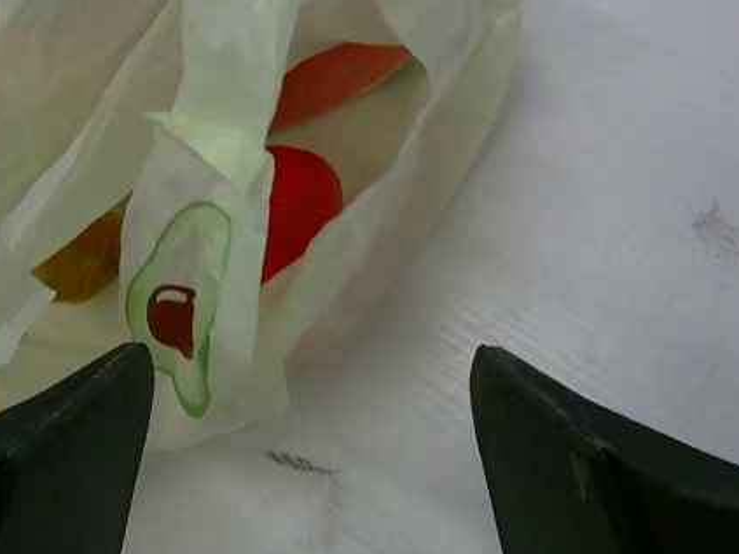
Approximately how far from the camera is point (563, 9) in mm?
276

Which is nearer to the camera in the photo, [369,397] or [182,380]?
[182,380]

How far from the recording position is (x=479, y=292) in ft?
0.85

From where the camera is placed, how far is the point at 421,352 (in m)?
0.26

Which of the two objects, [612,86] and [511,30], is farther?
[612,86]

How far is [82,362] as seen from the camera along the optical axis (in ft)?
0.91

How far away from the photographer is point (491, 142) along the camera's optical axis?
271mm

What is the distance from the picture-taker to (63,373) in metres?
0.28

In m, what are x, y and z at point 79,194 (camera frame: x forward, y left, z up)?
(0.173, 0.075, 0.021)

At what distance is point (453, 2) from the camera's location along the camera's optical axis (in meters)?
0.20

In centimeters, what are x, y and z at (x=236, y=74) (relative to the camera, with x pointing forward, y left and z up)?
(15.4, 3.0, 4.6)

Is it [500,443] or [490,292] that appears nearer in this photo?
[500,443]

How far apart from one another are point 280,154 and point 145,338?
0.08m

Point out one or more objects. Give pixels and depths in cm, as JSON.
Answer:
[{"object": "fake fruits", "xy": [301, 196], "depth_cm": 22.6}]

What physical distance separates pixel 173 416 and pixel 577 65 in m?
0.20

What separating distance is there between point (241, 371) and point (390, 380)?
0.312 feet

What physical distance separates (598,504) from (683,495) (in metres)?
0.02

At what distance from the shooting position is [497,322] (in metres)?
0.25
